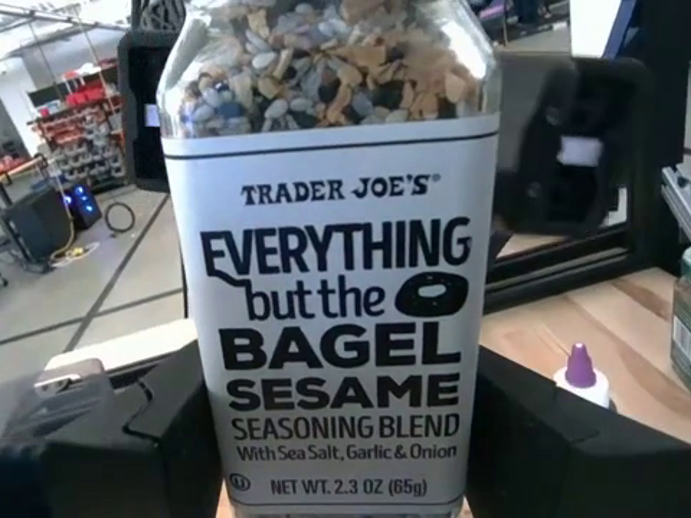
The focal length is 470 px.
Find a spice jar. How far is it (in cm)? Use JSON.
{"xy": [330, 95], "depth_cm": 5.8}
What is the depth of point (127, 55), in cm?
18.1
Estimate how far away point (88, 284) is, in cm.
328.3
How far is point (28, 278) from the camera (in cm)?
387.4
